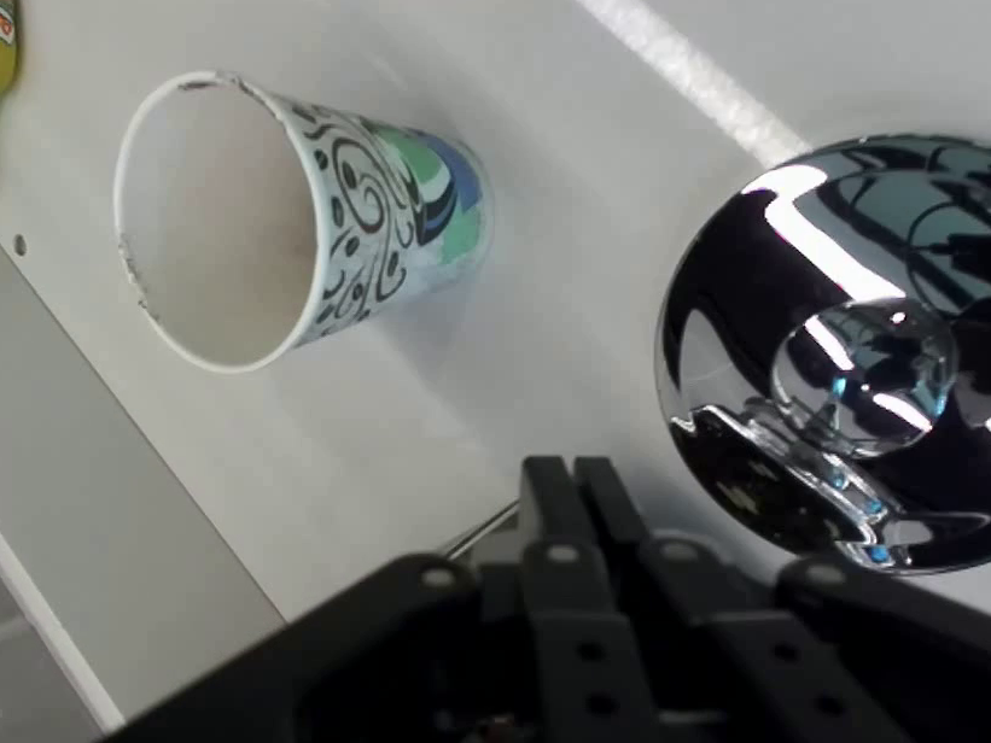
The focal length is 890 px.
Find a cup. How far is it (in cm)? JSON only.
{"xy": [342, 203], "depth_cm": 25.2}
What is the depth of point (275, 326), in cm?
29.5
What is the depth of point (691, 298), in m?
0.29
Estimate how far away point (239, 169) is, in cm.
29.0
